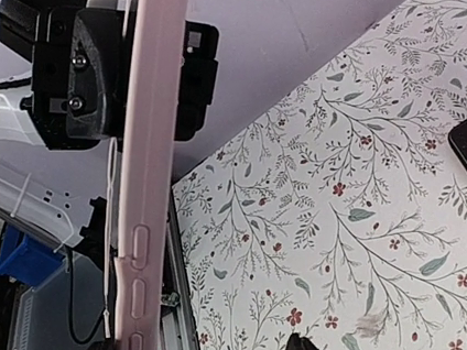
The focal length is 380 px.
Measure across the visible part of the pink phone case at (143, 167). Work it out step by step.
Real size ≈ 1.2 cm
Opposite edges: (121, 166), (171, 170)
Size in pixels = √((171 − 121)² + (170 − 166)²) = 50 px
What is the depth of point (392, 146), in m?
0.414
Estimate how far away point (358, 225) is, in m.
0.392
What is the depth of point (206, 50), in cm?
20.6
